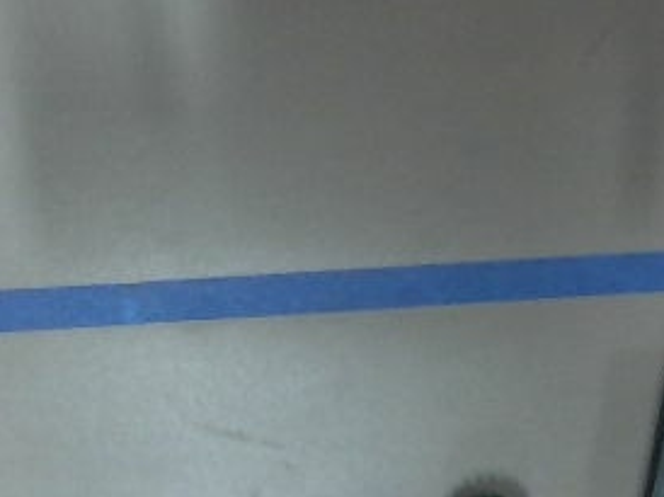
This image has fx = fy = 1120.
1. Please tell me the depth of point (624, 214) as seen from the camera. A rough figure will do. Write numbers in words.
two hundred forty-five millimetres
2. Point (563, 216): more than 600 millimetres from the lens or not?
no
3. How far away does point (599, 151) sit from the point where this was shot? A rough figure will do. Write numbers in words.
two hundred forty millimetres
4. Estimate depth: point (619, 338). A rough figure will do. Write numbers in words.
two hundred fifty-six millimetres
